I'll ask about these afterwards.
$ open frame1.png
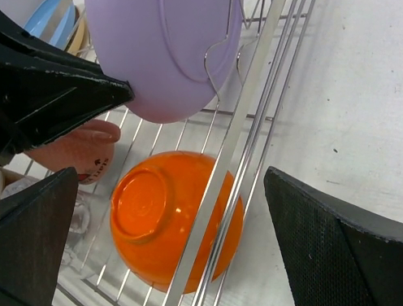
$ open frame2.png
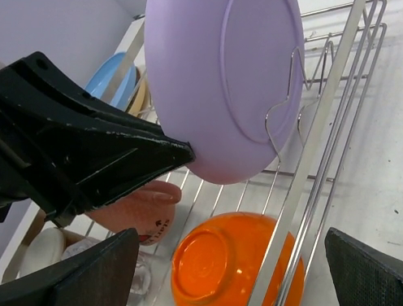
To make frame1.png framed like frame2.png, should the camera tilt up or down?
up

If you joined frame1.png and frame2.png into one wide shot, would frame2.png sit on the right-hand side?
no

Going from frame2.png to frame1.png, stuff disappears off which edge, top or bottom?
top

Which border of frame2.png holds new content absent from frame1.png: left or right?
left

